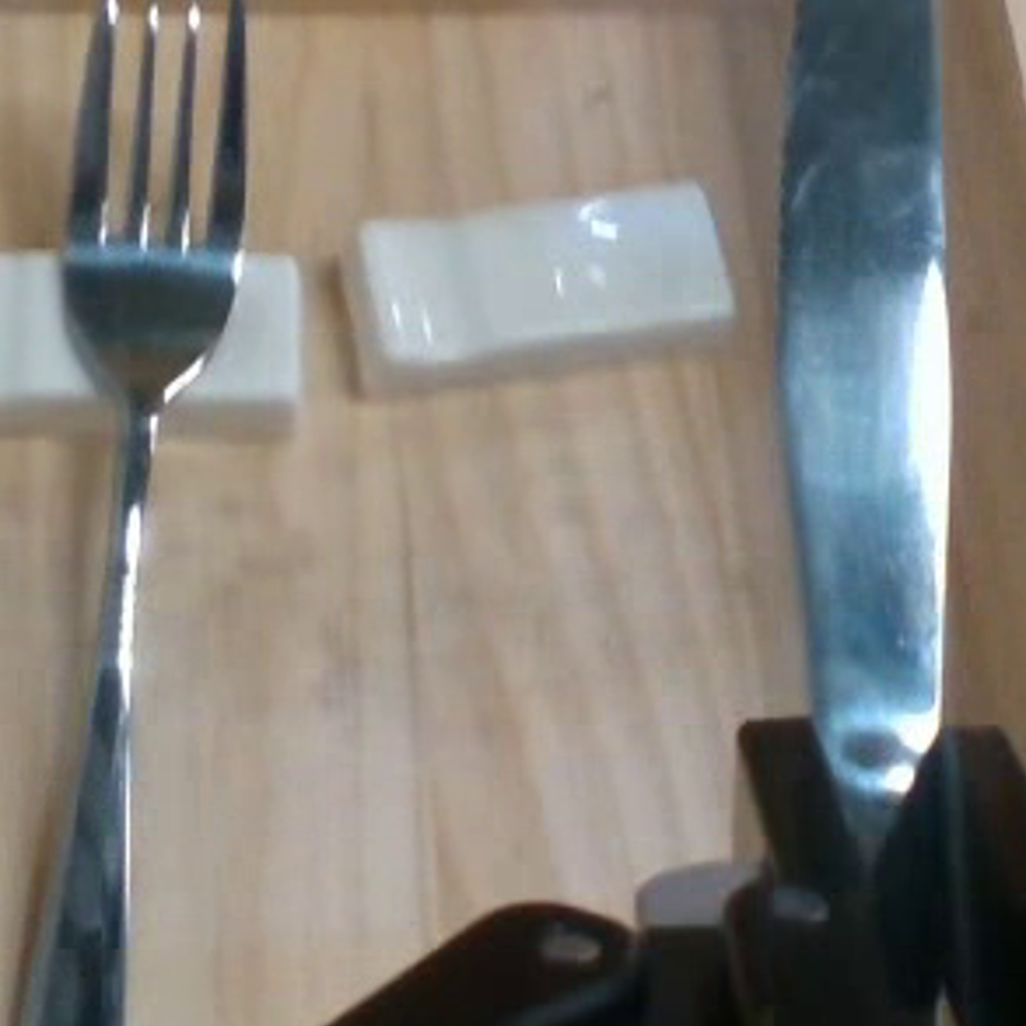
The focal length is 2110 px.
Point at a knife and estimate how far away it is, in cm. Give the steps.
Pixel: (863, 152)
Opposite edges: (782, 281), (943, 281)
Apparent size = 943 - 782 = 161 px
True size ≈ 1.3 cm
Depth = focal length · true size / apparent size = 2110 · 1.3 / 161 = 17.0 cm
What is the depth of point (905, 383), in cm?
17.7
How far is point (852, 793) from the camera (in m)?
0.173
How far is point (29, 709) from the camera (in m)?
0.381
